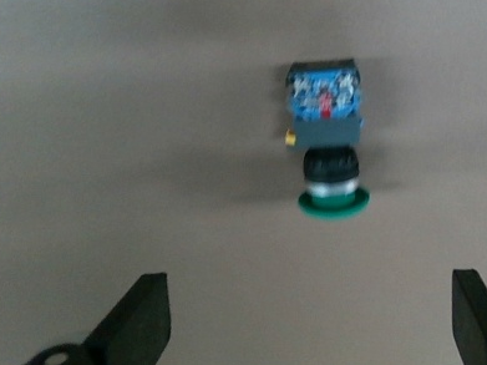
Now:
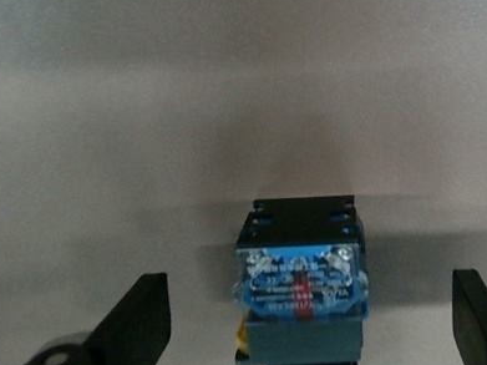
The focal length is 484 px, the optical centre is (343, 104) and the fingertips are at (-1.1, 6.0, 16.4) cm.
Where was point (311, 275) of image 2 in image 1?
[330, 90]
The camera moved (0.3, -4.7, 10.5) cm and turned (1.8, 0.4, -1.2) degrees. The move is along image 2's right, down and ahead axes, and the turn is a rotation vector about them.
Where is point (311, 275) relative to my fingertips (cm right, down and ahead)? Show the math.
Match in image 1: (330, 90)
Lens distortion: small
Corrected for the turn = (330, 90) rotated by (-1.8, -0.4, 1.2) degrees = (327, 105)
Shift in y = 105 - 275 = -170 px
Pixels from centre = 105 - 104 = 1 px
Depth = (focal length * move down - pixels from centre * move ahead) / shift = (484 * (-4.7) - 1 * 10.5) / (-170) = (-2274.8 - 10.5) / (-170) = -2285.3 / (-170) = 13.4 cm
Right of the camera = (x - centre x) * depth / focal length = (311 - 343) * 13.4 / 484 = -0.9 cm
Down from the camera = (y - centre y) * depth / focal length = (275 - 104) * 13.4 / 484 = 4.7 cm
Offset = (right, down, depth) - fingertips = (-0.9, 4.7, 13.4) - (-1.1, 6.0, 16.4) = (0.2, -1.3, -3.0) cm
If I closed now, would that point be between the fingertips? maybe
